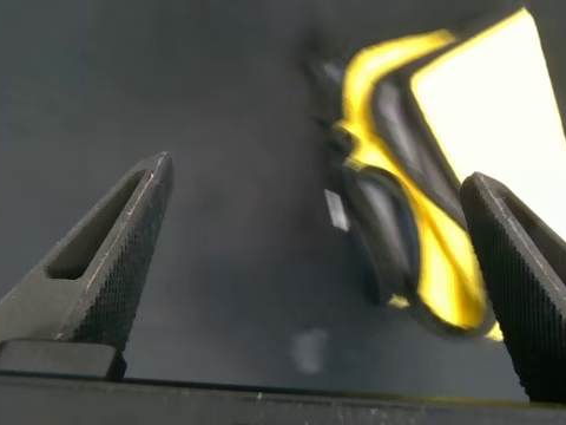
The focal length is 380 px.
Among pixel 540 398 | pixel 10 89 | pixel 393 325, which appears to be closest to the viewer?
pixel 540 398

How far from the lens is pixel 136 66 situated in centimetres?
20.2

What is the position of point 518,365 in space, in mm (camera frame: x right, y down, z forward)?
(55, 36, 89)

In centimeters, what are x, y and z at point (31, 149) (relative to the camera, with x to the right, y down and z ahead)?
(-12.8, -3.2, 19.1)

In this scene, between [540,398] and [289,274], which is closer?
[540,398]

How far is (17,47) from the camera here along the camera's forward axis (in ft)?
0.614

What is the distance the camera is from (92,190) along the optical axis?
20.0 cm

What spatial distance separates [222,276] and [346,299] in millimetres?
82

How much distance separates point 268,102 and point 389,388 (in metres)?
0.204

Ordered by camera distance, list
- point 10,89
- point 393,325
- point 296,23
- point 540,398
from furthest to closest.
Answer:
1. point 393,325
2. point 296,23
3. point 10,89
4. point 540,398

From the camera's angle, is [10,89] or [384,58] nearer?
[10,89]

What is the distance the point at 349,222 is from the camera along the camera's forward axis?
241 millimetres

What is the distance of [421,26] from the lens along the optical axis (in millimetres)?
246

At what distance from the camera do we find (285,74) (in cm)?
22.5

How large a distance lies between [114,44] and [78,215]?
0.304ft

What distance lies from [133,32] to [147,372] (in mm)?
186

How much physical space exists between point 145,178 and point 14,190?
0.129 metres

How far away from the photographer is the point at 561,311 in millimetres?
75

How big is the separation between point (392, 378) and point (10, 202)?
0.254m

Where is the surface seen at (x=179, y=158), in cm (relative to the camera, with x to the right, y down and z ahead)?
(-5.7, -3.0, 21.1)

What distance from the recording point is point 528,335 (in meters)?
0.085

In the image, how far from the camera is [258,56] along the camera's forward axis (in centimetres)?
22.0

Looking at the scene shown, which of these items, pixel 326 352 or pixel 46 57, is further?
pixel 326 352
